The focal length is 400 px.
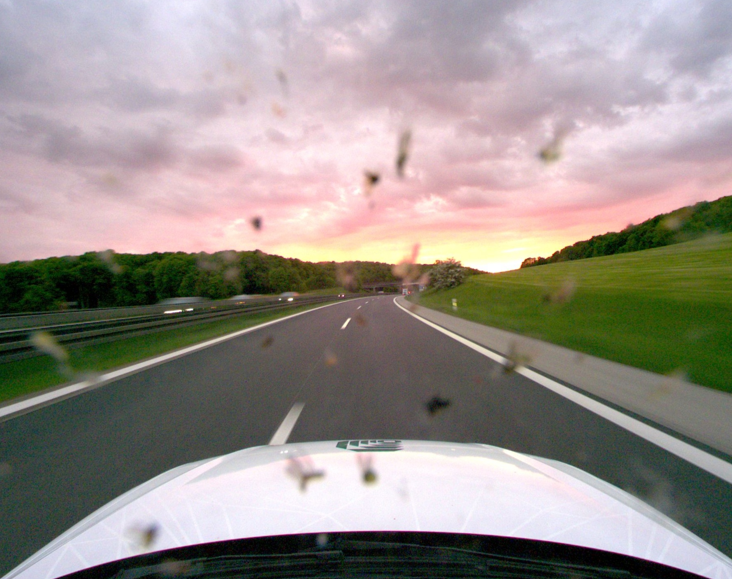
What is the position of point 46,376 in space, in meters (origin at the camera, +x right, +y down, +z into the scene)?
(-5.52, 1.48, 6.84)

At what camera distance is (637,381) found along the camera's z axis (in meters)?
6.29

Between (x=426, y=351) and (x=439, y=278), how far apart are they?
48136mm

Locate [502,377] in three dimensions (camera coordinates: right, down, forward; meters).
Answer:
(2.31, 1.47, 6.80)

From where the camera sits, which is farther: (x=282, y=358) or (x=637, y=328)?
(x=637, y=328)

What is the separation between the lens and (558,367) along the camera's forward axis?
7542mm

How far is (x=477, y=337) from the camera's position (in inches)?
492

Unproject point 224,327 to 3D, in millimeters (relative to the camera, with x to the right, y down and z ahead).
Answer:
(-5603, 1479, 15701)

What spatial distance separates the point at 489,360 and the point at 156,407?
20.8 feet

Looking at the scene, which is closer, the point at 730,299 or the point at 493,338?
the point at 493,338

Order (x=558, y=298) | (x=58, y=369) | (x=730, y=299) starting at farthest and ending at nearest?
(x=558, y=298)
(x=730, y=299)
(x=58, y=369)

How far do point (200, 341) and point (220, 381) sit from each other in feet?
19.9

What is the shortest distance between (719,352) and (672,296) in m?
9.80

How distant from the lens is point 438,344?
1096cm

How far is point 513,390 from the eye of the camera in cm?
598

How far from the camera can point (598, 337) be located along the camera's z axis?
969 cm

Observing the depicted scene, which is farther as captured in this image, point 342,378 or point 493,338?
point 493,338

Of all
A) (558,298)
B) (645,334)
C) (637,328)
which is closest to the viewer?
(645,334)

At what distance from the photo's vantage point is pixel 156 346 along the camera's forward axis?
10445 millimetres

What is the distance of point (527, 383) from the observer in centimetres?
634

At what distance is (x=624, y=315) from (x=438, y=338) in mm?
5902

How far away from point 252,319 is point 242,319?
0.71 metres

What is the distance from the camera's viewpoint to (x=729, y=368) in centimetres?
631
